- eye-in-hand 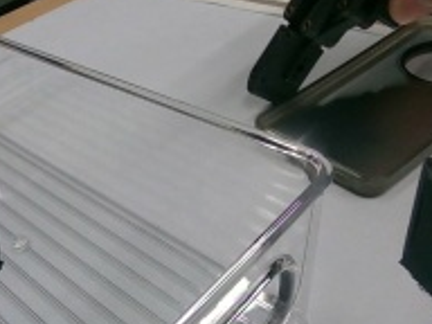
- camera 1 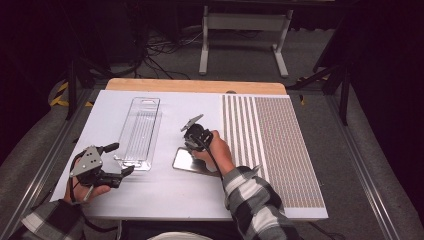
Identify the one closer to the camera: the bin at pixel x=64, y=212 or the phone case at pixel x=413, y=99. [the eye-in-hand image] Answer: bin
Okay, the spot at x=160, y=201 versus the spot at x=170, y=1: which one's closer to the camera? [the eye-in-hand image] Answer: spot at x=160, y=201
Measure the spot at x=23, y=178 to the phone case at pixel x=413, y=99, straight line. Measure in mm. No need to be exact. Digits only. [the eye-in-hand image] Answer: 223
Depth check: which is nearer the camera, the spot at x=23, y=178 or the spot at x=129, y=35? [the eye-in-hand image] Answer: spot at x=23, y=178
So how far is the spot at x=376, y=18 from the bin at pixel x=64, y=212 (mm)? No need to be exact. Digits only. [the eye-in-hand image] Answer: 180
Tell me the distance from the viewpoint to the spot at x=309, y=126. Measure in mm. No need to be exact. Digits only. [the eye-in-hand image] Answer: 278
